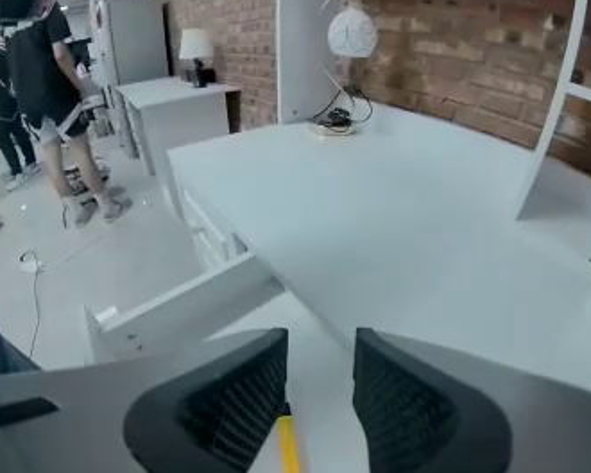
Query: Need depth of the point at <122, 42> from the camera. Give it in mm.
Result: 1883mm
Query: Need depth of the point at <495, 353> from the camera. Give it in mm.
Result: 236mm
Query: Need depth of the point at <359, 6> from the camera. Give it in mm.
Result: 542mm
Query: Need depth of the point at <507, 54> from the camera. Give it in mm.
Result: 461mm
Query: Need depth of the point at <153, 341> from the camera. Give it in mm.
Result: 400mm
